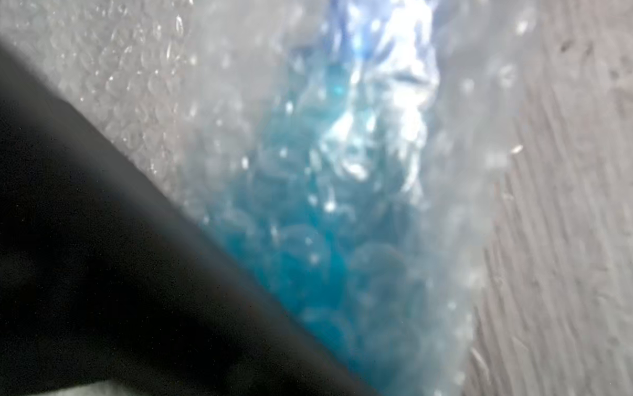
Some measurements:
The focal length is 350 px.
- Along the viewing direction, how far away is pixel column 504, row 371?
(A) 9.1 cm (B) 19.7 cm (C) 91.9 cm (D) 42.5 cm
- (A) 9.1 cm
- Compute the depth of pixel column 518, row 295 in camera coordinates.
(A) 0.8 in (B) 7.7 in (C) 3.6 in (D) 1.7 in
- (C) 3.6 in
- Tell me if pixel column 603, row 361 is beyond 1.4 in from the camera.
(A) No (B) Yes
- (B) Yes
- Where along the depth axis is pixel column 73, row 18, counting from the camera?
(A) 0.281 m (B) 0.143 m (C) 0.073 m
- (B) 0.143 m
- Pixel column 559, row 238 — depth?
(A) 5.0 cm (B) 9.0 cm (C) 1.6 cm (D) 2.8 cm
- (B) 9.0 cm
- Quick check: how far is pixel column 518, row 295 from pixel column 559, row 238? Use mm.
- 15 mm
